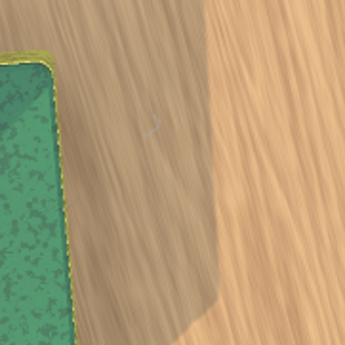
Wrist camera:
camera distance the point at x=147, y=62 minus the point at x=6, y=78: 39 millimeters.
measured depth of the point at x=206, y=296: 229 millimeters.
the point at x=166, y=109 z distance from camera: 216 millimeters.
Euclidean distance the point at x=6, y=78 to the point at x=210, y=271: 83 millimeters.
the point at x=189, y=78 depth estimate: 214 millimeters.
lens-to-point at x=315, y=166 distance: 224 millimeters.
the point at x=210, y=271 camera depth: 227 millimeters.
